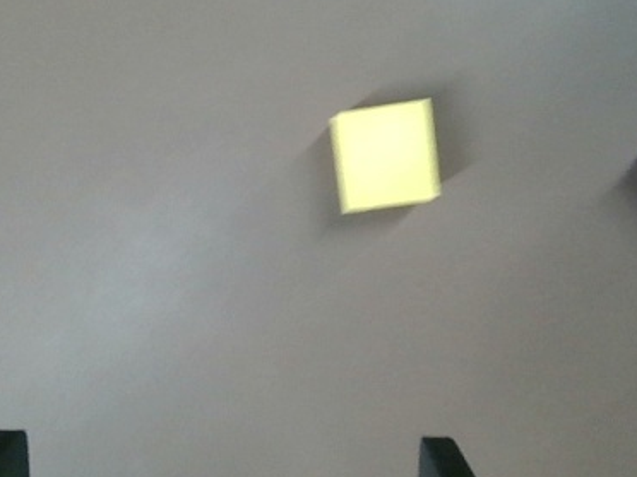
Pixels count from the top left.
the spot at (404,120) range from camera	427 millimeters.
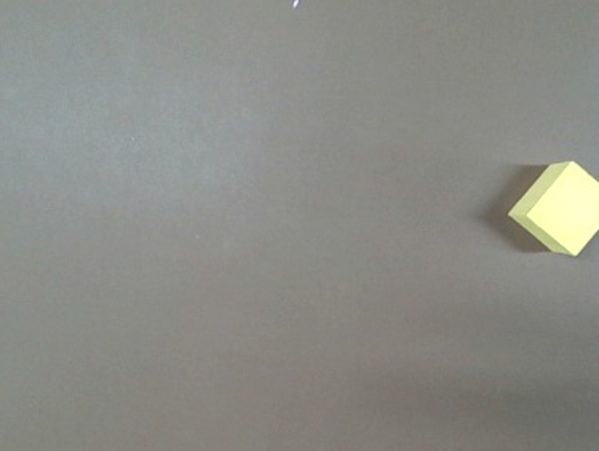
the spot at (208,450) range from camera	634 millimeters.
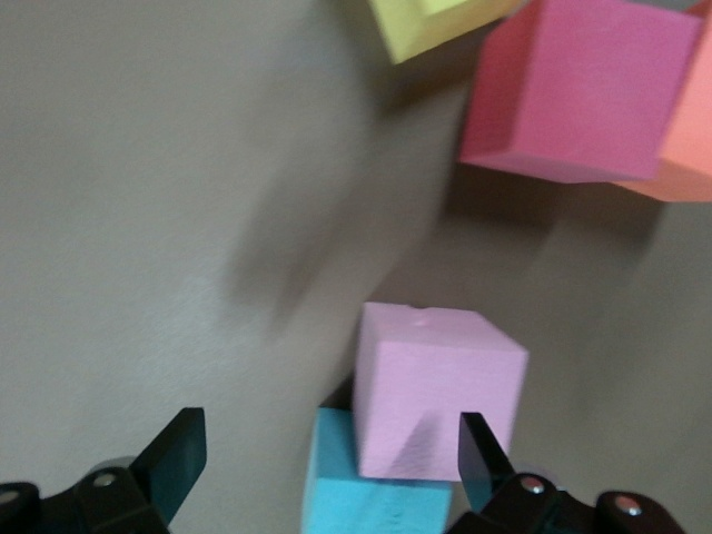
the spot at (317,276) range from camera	221 millimeters.
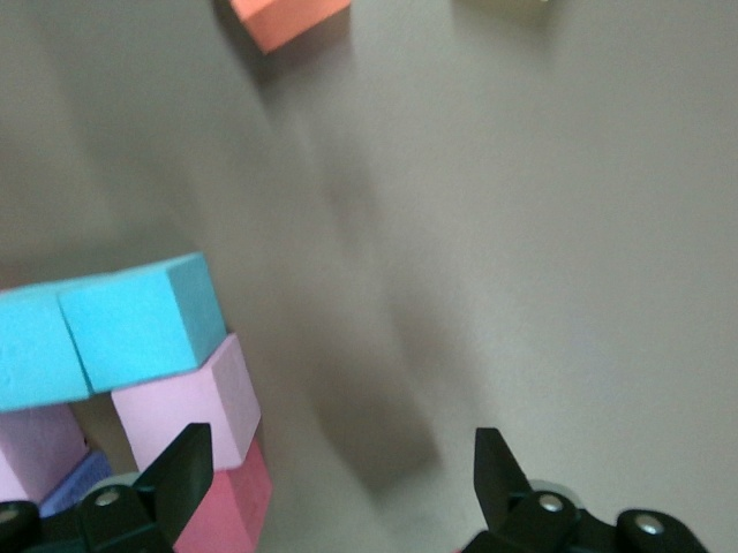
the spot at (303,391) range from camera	315 millimeters.
